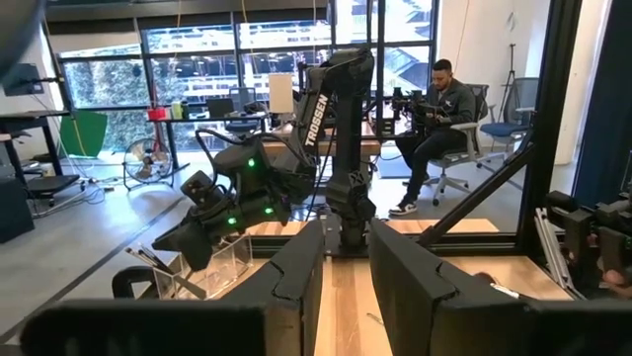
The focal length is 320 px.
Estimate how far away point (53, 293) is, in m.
1.987
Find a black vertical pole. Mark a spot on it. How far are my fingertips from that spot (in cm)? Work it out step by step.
Where the fingertips would meet: pixel (347, 237), depth ≈ 11.0 cm
Black vertical pole: pixel (554, 84), depth ≈ 56.2 cm
Ahead = object depth - fingertip depth = 56.2 - 11.0 = 45.2 cm
Right of the fingertips ≈ 40.9 cm
Down from the fingertips ≈ -19.0 cm
Straight-line distance = √(ahead² + right² + down²) = √(45.2² + 40.9² + (-19.0)²) = 63.9 cm
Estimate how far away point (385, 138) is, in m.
2.288
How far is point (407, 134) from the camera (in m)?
2.393
